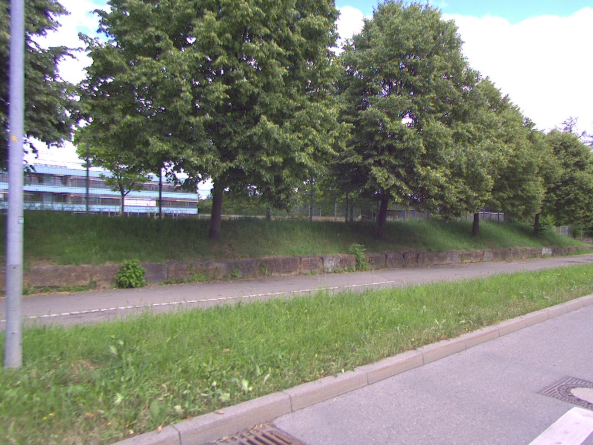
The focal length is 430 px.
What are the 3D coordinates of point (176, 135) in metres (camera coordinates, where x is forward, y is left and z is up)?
(12.47, 3.46, 2.42)

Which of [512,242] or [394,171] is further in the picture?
[512,242]

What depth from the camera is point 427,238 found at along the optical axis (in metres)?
22.2

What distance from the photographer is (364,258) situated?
682 inches

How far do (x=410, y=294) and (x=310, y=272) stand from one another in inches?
309

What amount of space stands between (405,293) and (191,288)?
5.63 metres

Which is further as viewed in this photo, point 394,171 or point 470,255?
point 470,255

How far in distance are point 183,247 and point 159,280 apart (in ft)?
6.22

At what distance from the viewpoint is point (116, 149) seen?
11.6 m

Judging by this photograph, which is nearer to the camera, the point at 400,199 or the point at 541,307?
the point at 541,307

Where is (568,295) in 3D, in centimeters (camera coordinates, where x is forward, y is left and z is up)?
(910, -571, -148)

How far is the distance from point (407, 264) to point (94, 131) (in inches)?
529

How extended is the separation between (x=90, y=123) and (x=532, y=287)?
12254 millimetres

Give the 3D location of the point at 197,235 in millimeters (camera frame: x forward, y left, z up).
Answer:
(14773, 3399, -433)

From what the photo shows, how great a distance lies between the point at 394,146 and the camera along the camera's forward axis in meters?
17.5

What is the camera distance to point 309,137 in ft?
38.6

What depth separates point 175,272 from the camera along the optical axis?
40.4 ft

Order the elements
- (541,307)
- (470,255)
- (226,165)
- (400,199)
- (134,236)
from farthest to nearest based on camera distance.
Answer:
(470,255) → (400,199) → (134,236) → (226,165) → (541,307)

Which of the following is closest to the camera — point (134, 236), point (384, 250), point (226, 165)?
point (226, 165)

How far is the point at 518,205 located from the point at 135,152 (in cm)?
2052

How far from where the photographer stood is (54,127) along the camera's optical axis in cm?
970

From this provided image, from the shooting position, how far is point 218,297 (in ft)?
31.6

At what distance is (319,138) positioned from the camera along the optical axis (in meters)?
11.8
